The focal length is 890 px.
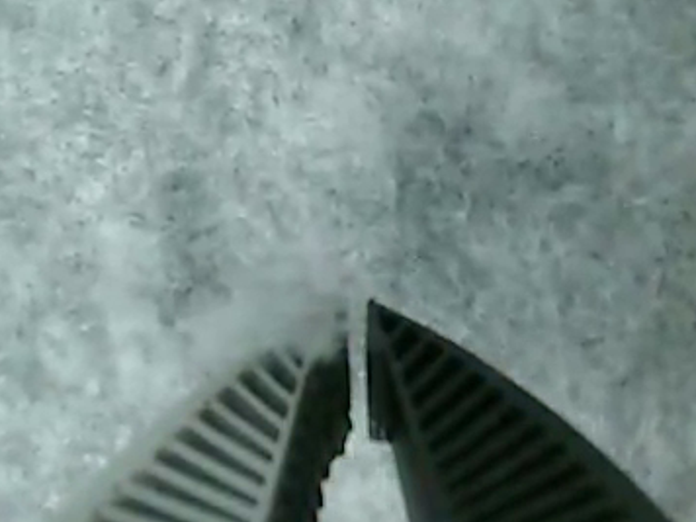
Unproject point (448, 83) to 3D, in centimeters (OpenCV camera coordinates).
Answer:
(1.4, -2.6, 12.6)

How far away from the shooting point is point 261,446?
100mm

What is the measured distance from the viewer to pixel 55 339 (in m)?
0.139

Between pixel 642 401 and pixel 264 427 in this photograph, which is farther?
pixel 642 401

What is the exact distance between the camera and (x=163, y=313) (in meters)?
0.137

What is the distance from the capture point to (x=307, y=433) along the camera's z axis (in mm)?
106

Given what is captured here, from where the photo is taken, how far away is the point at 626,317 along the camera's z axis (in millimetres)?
134

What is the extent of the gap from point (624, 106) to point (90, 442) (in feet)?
0.312

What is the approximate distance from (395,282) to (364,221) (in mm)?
10

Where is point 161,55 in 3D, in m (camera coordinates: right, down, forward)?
(-0.026, -0.029, 0.127)

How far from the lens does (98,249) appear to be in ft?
0.442

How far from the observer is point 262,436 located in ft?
0.332

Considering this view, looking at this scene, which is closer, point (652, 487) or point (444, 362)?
point (444, 362)

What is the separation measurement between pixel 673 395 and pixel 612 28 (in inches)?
2.26

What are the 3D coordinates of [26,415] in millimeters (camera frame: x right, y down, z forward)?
(-48, 23, 142)

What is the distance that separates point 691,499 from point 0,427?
0.353ft

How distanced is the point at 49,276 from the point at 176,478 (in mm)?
53

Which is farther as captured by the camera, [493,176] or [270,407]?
[493,176]

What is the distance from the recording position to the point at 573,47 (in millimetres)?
124

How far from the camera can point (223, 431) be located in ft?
0.335

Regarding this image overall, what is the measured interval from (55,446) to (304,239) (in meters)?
0.050
